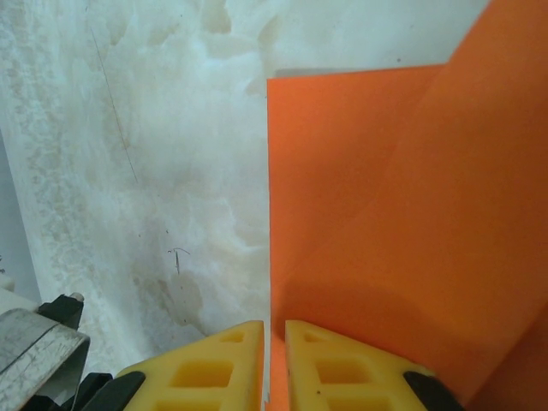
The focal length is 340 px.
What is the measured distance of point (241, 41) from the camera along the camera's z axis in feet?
0.293

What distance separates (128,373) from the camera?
6.3 cm

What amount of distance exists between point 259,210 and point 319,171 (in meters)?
0.028

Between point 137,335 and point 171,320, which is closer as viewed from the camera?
point 171,320

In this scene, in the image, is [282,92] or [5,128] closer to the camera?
[282,92]

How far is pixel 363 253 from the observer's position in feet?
0.231

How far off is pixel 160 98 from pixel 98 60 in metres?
0.065

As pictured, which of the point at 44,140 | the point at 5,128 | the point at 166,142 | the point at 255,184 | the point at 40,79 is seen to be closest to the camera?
the point at 255,184

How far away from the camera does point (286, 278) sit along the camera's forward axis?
0.291ft

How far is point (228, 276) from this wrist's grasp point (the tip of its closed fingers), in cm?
3.0

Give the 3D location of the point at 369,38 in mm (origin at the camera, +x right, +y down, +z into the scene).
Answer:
(18, -33, 64)

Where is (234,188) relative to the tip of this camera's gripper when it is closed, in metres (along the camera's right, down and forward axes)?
(-0.013, -0.042, 0.010)

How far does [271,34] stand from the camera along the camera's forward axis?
3.20 inches

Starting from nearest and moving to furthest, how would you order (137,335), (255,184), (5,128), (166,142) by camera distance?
(255,184)
(166,142)
(137,335)
(5,128)

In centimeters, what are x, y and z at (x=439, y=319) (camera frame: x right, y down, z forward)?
(3.1, 2.1, 6.2)

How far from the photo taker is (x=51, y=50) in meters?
0.217

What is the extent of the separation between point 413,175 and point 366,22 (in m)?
0.031

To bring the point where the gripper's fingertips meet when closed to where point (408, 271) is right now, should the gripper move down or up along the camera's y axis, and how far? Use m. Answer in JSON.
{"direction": "up", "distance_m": 0.023}

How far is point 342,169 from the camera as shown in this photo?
70 millimetres

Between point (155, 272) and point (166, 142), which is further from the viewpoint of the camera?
point (155, 272)

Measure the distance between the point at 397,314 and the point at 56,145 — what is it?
28.0 cm

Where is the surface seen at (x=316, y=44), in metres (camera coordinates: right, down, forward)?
(0.009, -0.036, 0.073)

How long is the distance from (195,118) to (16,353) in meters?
0.080

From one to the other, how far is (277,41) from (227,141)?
1.29 inches

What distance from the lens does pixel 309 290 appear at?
0.084m

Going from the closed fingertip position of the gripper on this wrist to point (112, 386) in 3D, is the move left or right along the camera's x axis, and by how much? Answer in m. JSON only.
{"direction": "left", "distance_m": 0.029}

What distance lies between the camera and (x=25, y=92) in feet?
0.999
